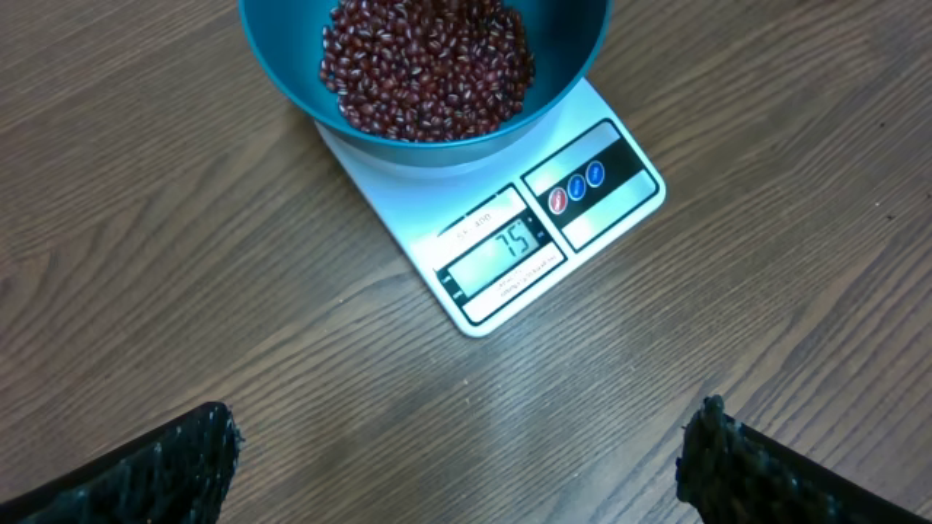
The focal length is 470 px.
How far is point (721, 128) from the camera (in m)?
0.31
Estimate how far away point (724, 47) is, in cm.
32.3
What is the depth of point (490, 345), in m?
0.28
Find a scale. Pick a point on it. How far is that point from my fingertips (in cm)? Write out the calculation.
Where the fingertips would meet: at (464, 431), depth ≈ 9.5 cm
Scale: at (500, 220), depth ≈ 27.3 cm
Forward = object depth - fingertip depth = 27.3 - 9.5 = 17.8 cm
Right of the fingertips ≈ 1.9 cm
Down from the fingertips ≈ -5.9 cm
Straight-line distance = √(forward² + right² + down²) = √(17.8² + 1.9² + (-5.9)²) = 18.8 cm
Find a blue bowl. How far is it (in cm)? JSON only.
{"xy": [283, 22], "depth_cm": 23.4}
